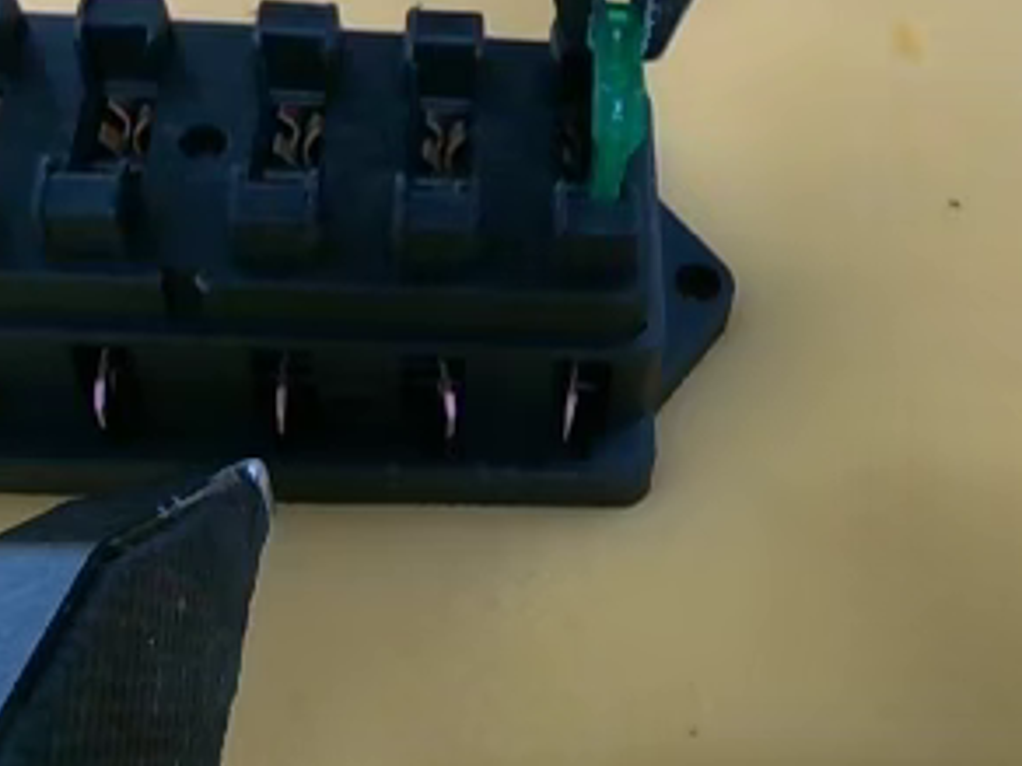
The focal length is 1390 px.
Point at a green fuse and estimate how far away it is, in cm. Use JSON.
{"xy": [617, 33], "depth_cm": 12.4}
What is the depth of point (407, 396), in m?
0.133
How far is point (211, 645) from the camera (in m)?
0.091
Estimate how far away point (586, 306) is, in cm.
12.4
